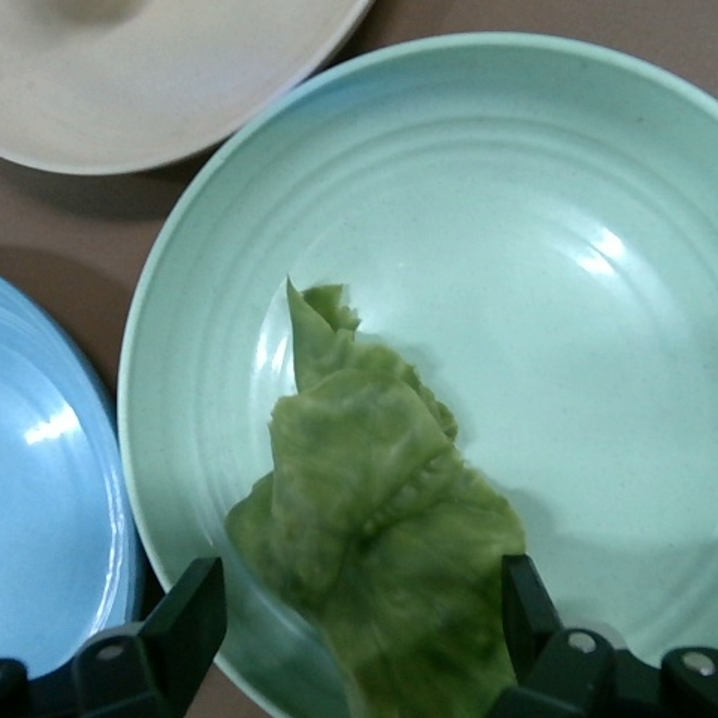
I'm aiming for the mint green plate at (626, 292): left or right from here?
right
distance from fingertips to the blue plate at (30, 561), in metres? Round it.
0.13
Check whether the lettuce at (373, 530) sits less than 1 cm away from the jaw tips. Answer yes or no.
no
